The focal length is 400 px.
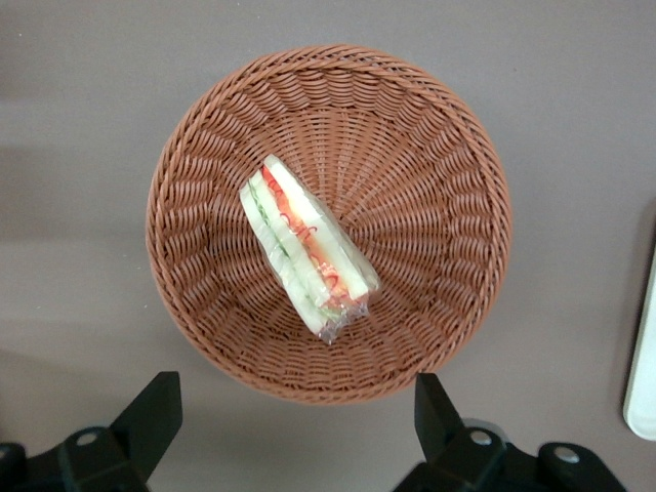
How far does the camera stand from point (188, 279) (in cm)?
34.0

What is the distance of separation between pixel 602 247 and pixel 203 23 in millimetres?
417

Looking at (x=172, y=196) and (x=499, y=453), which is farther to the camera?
(x=172, y=196)

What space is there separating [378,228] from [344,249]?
0.096 m

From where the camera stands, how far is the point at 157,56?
13.24 inches

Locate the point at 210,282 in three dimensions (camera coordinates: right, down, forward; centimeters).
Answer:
(-10.9, 2.8, 36.0)

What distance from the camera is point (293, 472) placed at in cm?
43.2

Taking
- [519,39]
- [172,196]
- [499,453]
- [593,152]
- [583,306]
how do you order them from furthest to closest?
[583,306], [593,152], [519,39], [172,196], [499,453]

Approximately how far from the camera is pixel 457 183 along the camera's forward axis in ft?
1.099

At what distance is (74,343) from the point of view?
39.3 cm

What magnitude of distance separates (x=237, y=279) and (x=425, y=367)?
18.6cm

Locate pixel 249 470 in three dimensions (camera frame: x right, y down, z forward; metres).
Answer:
(-0.088, 0.239, 0.430)

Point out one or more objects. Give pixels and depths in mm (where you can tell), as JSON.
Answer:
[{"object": "sandwich", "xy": [305, 246], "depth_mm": 274}, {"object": "tray", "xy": [644, 391]}]

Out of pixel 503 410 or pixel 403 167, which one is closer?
pixel 403 167

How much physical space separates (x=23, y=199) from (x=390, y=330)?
359 millimetres

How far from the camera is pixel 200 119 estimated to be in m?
0.294

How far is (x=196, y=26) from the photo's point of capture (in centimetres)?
33.2

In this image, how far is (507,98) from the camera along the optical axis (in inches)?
13.73
